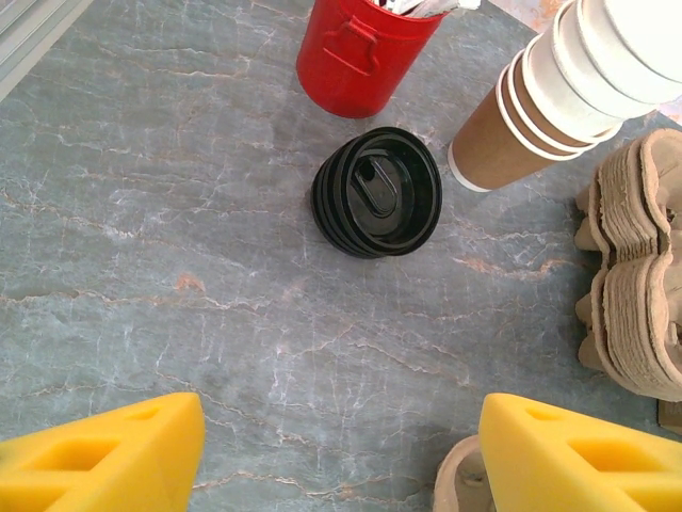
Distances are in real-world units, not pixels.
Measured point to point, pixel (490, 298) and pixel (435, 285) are 54 mm apart.
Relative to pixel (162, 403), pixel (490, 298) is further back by 282 mm.
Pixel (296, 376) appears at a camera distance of 299 mm.
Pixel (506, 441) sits 80 mm from the camera.
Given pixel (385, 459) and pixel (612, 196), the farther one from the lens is pixel (612, 196).
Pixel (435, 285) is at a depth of 352 mm.
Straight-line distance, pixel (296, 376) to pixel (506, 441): 233 mm.
